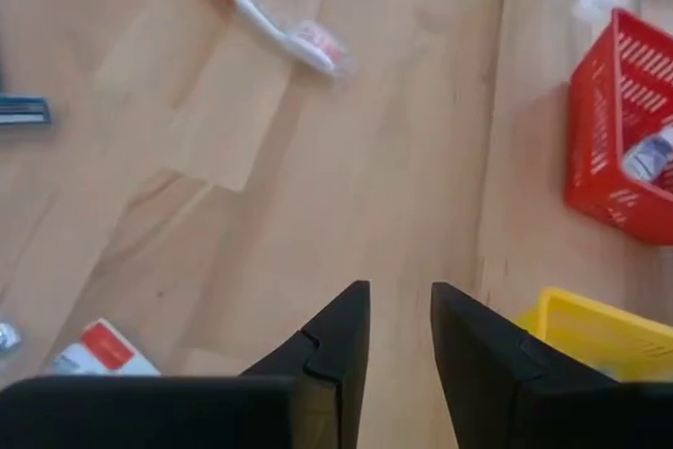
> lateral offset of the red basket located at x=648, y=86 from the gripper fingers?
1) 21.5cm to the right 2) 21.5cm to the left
1
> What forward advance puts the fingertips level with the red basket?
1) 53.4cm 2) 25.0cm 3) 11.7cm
2
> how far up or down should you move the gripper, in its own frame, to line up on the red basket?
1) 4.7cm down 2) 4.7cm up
2
